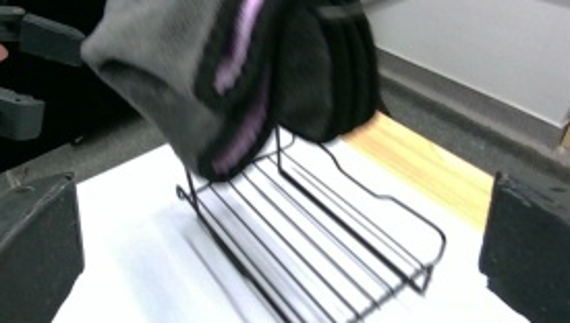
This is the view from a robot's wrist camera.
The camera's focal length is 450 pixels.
1. Point to the rack, then give the depth in cm.
(320, 253), 41.9 centimetres
2. Please tell me the depth of the spot at (351, 280) as seen from the camera.
39.7 centimetres
3. distance camera the spot at (454, 170)
52.3 centimetres
